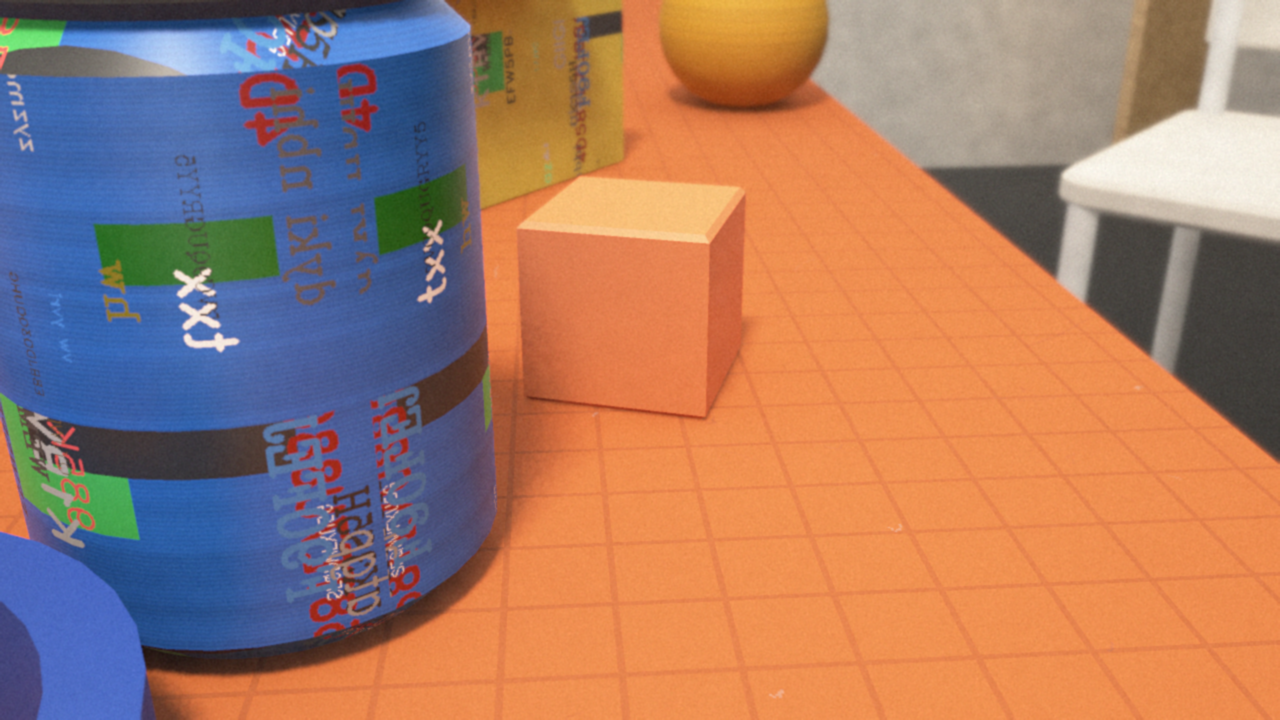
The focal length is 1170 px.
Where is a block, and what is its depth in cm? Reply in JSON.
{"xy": [632, 294], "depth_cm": 21.6}
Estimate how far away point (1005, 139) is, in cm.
298.8
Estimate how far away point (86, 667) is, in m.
0.118
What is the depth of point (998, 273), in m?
0.302
